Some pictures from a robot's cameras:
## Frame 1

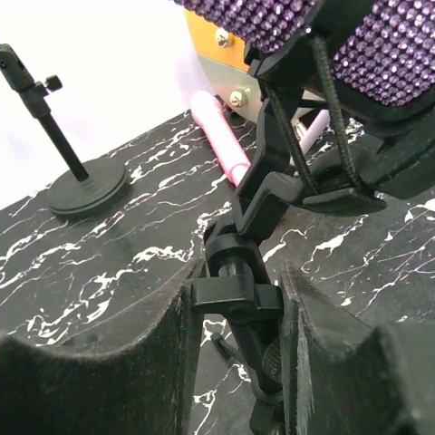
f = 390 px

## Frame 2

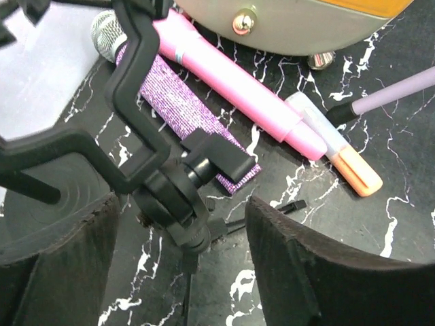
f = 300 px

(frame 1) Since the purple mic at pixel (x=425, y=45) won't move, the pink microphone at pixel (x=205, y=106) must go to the right in the image to meet it.
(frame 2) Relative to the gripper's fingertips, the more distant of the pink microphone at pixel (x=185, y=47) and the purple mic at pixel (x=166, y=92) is the pink microphone.
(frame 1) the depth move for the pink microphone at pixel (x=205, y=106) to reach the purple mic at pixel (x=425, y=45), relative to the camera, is closer
